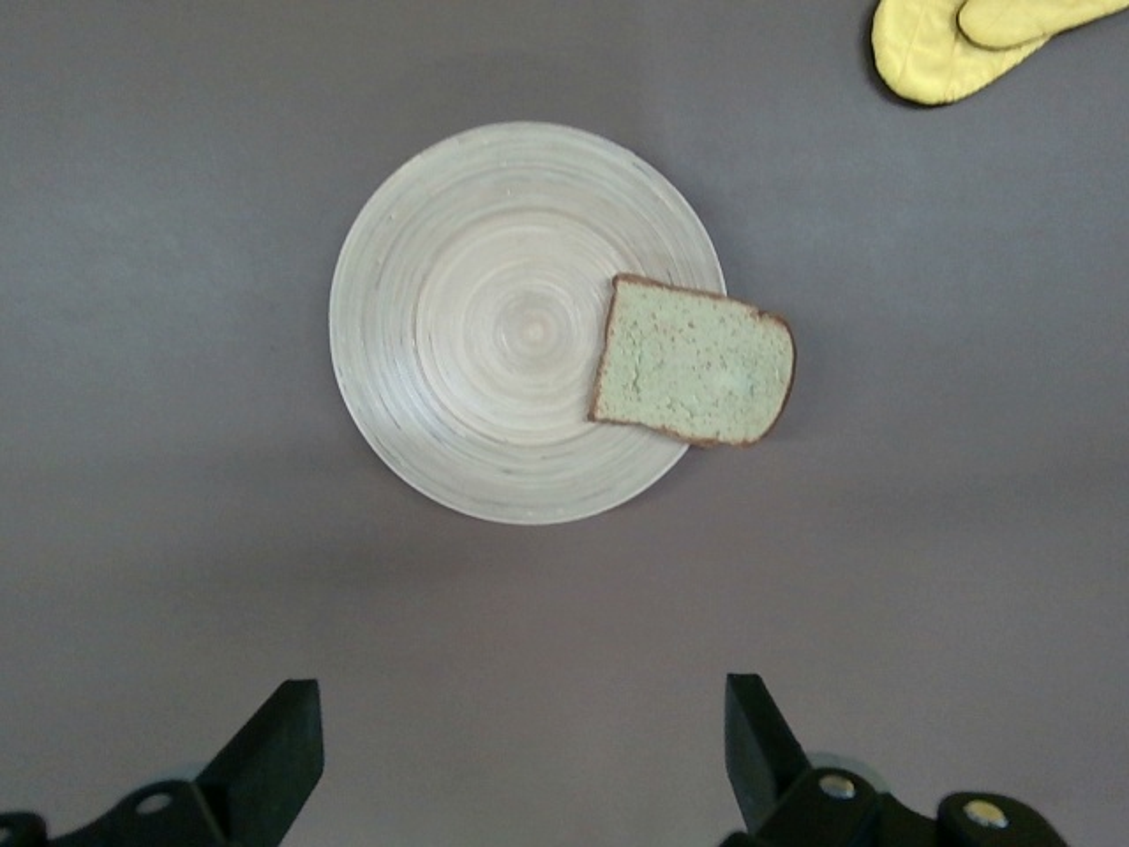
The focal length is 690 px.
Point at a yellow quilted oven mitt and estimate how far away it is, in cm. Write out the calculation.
Pixel: (930, 66)
Edges: (875, 52), (1029, 52)
Apparent span = 1029 − 875 = 154 px
Physical span ≈ 11.2 cm
Depth = focal length × physical span ÷ apparent span = 690 × 11.2 ÷ 154 = 50.2 cm
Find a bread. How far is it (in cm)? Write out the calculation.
Pixel: (695, 362)
Edges: (605, 346), (788, 389)
Apparent span = √((788 − 605)² + (389 − 346)²) = 188 px
Physical span ≈ 13.9 cm
Depth = focal length × physical span ÷ apparent span = 690 × 13.9 ÷ 188 = 51.0 cm
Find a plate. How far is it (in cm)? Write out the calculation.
Pixel: (480, 260)
Edges: (472, 514), (567, 127)
Apparent span = √((567 − 472)² + (514 − 127)²) = 398 px
Physical span ≈ 30.1 cm
Depth = focal length × physical span ÷ apparent span = 690 × 30.1 ÷ 398 = 52.2 cm
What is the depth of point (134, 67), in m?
0.523
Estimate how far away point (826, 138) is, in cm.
52.6
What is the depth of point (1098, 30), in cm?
50.9
